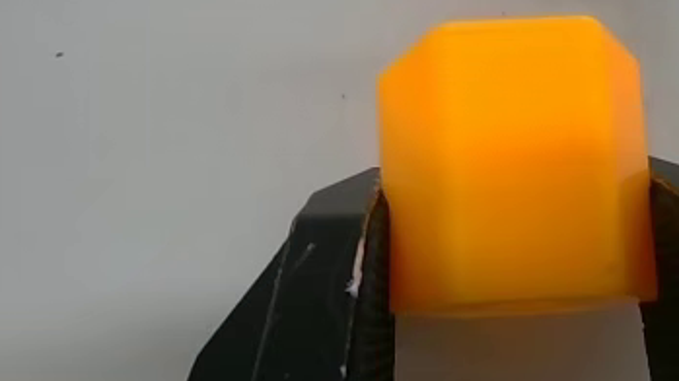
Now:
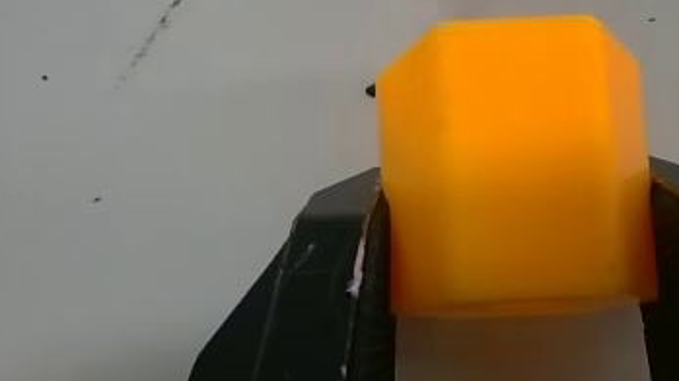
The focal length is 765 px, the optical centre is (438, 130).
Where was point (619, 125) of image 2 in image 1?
moved
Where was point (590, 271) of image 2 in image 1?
moved
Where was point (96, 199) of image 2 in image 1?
[61, 58]
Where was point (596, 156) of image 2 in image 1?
moved
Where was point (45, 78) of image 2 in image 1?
out of view
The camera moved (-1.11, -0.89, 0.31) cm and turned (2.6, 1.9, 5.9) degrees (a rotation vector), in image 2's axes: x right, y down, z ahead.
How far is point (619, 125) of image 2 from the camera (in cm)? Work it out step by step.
In image 1: it moved, so can't triangulate
Estimated depth ≈ 8.3 cm
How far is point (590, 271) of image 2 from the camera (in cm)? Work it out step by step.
In image 1: it moved, so can't triangulate
Estimated depth ≈ 7.7 cm
